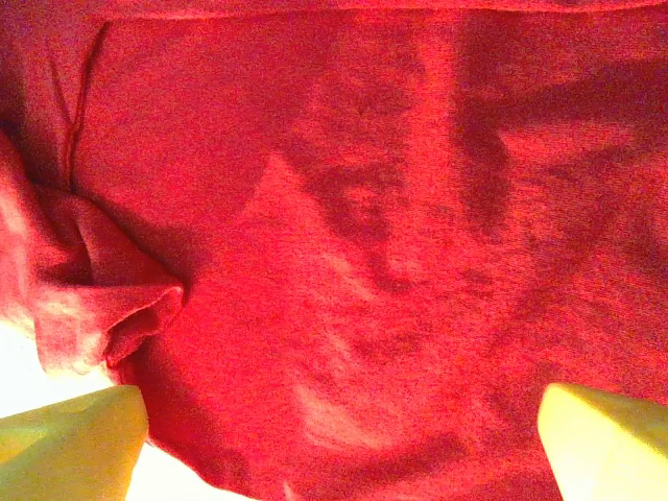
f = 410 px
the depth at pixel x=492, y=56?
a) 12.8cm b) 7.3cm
a
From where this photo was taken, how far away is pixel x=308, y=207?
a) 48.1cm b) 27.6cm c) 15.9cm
c
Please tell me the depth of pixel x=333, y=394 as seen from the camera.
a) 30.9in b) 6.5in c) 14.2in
b
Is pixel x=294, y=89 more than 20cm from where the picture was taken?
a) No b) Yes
a
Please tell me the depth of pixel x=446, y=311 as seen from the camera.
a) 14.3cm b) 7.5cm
a
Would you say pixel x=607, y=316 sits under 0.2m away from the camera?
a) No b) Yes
b
